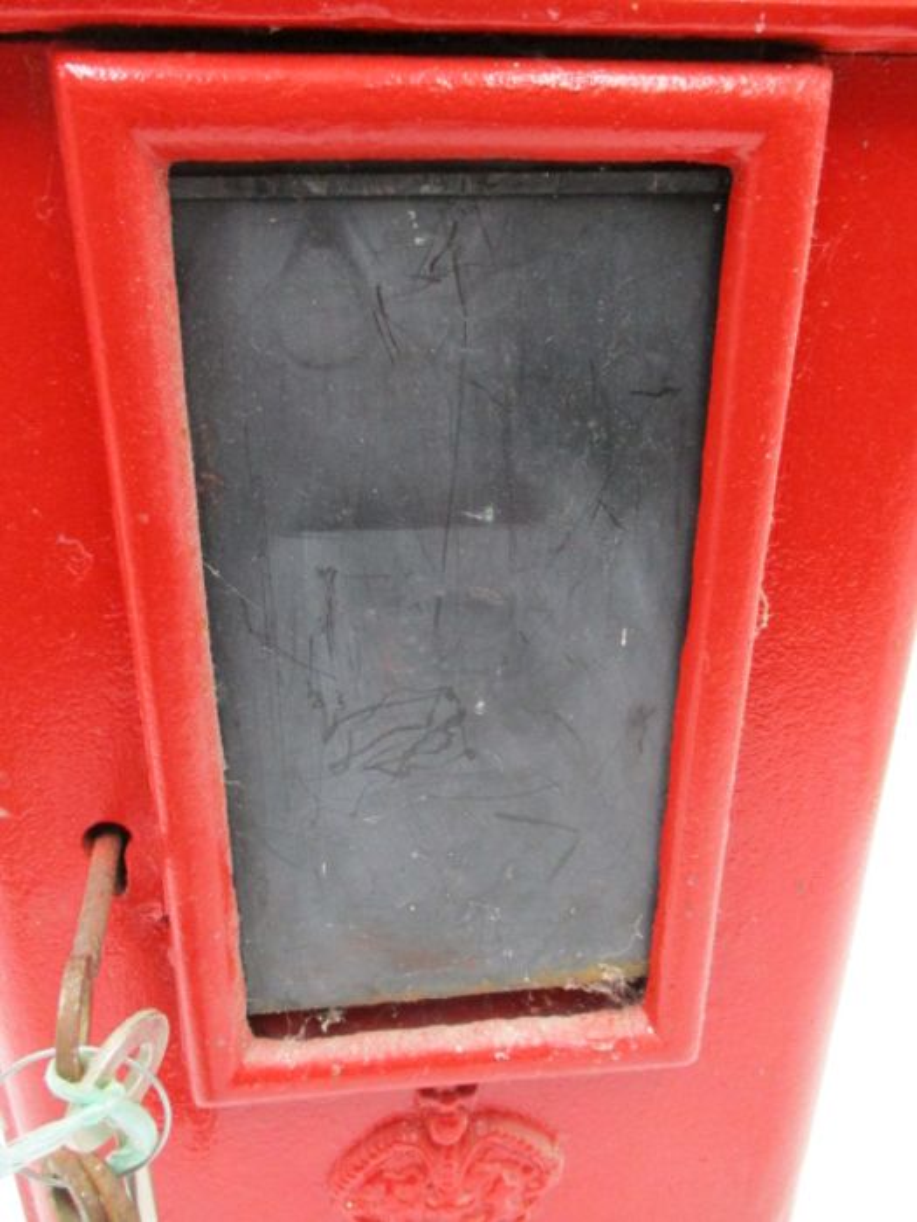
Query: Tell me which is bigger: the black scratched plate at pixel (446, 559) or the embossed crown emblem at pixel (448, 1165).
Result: the black scratched plate
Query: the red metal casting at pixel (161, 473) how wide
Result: 10.9 cm
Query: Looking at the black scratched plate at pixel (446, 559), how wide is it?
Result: 8.6 cm
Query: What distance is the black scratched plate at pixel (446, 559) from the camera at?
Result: 31.6 cm
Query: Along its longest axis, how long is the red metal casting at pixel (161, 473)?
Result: 16.6 cm
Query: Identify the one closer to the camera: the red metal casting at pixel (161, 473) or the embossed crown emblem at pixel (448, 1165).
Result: the red metal casting
